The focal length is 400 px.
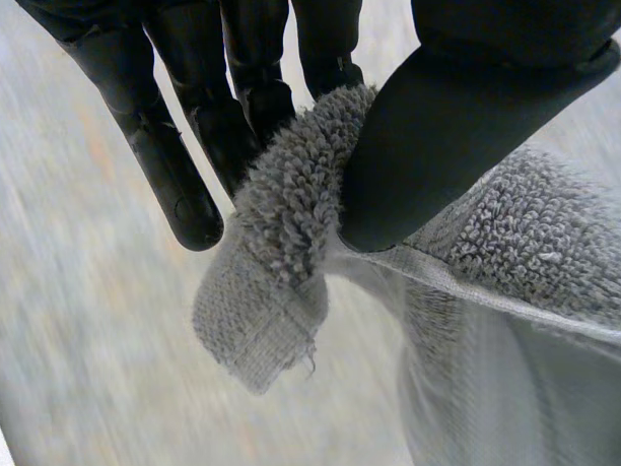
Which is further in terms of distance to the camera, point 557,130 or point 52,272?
point 557,130

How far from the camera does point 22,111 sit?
1.772ft

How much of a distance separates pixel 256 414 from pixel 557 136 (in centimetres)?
64.4

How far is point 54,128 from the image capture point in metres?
0.543

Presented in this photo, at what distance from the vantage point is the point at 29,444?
1.635 ft

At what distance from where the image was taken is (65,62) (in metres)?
0.555

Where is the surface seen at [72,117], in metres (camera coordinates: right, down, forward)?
(-0.328, -0.160, 0.548)

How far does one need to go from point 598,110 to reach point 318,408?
0.678 meters

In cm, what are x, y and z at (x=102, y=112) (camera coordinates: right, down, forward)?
(-29.0, -16.9, 55.6)

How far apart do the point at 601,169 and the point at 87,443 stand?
0.880 metres

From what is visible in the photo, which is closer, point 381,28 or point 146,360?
point 146,360

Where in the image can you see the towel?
(535,255)

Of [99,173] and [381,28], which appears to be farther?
[381,28]

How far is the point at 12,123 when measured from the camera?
0.538m

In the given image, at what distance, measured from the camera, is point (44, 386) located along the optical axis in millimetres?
508

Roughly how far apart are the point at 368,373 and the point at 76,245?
0.438 meters

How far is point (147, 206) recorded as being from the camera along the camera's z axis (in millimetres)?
546

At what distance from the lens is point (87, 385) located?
514mm
